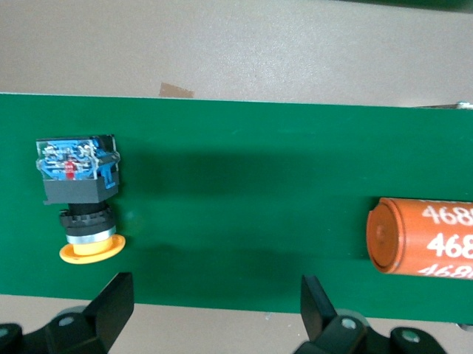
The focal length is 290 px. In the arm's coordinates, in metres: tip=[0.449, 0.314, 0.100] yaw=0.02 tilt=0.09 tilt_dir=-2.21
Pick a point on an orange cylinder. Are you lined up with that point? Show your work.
Orange cylinder: at (416, 237)
Going straight down, the gripper lands at: (224, 255)
Gap right in the picture ≈ 0.107 m
Gap up in the picture ≈ 0.028 m
Picture right, in the arm's axes = (cos(yaw), sin(yaw)) = (cos(0.02), sin(0.02)) = (1.000, 0.020)
Picture up, in the arm's axes = (-sin(yaw), cos(yaw)) = (-0.020, 1.000)
Move = gap right · picture right + gap up · picture up = 0.107 · (1.000, 0.020) + 0.028 · (-0.020, 1.000) = (0.106, 0.030) m
New position = tip + move = (0.449, 0.314) + (0.106, 0.030) = (0.555, 0.344) m
Distance to move = √(0.106² + 0.030²) = 0.110 m
Lined up (within 0.02 m)? 0.110 ≥ 0.02, so no
